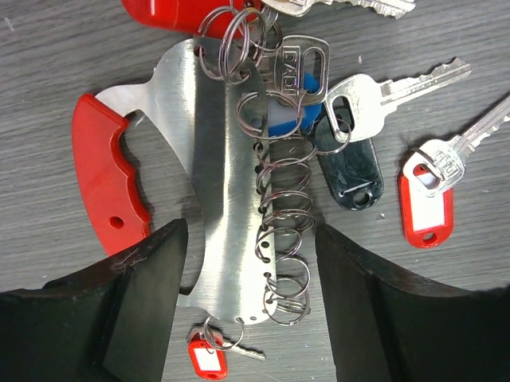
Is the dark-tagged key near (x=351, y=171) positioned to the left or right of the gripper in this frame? right
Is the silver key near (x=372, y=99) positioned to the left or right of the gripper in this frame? right
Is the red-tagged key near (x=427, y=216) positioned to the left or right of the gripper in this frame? right
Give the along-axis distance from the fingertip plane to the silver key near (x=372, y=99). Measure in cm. ~1.8 centimetres
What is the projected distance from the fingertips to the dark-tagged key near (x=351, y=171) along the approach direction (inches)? ~0.3 inches
